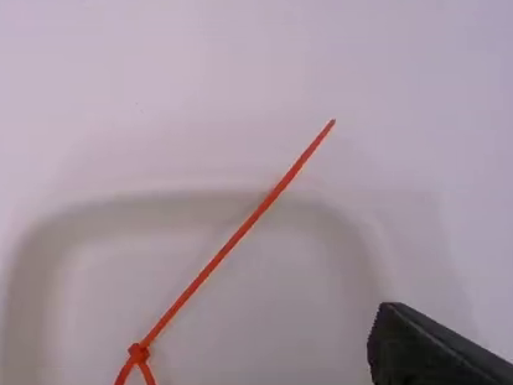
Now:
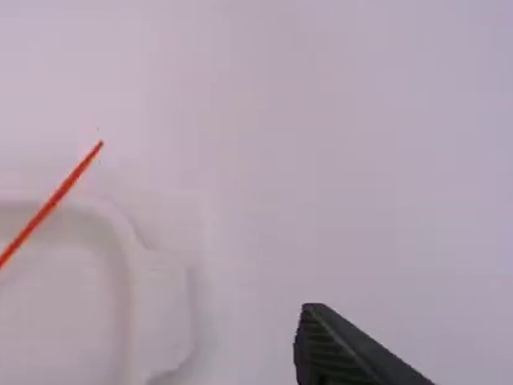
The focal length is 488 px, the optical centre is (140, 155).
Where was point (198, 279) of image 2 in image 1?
[448, 272]
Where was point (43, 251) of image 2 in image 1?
[254, 238]
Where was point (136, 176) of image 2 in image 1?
[352, 143]
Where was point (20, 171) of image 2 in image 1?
[210, 140]
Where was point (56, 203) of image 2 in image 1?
[277, 190]
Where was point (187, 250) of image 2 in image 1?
[429, 236]
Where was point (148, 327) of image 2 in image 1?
hidden
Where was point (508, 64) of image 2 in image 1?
out of view
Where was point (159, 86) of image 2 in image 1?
[365, 23]
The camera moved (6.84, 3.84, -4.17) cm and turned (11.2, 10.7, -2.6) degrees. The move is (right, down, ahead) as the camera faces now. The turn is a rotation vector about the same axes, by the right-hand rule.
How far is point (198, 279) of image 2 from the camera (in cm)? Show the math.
In image 1: (448, 272)
Lens distortion: small
Without the rotation = (448, 272) rotated by (-11.2, -10.7, 2.6) degrees = (341, 375)
Parallax in x = 341 - 198 = 143 px
Pixels from centre = 341 - 140 = 201 px
Depth = (focal length · move right - pixels from centre · move ahead) / parallax = (488 · 6.84 - 201 · (-4.17)) / 143 = (3337.92 - (-838.17)) / 143 = 4176.09 / 143 = 29.2 cm
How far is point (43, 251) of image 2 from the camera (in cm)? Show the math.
In image 1: (254, 238)
Lens distortion: small
Without the rotation = (254, 238) rotated by (-11.2, -10.7, 2.6) degrees = (158, 341)
Parallax in x = 158 - 43 = 115 px
Pixels from centre = 158 - 140 = 18 px
Depth = (focal length · move right - pixels from centre · move ahead) / parallax = (488 · 6.84 - 18 · (-4.17)) / 115 = (3337.92 - (-75.06)) / 115 = 3412.98 / 115 = 29.7 cm
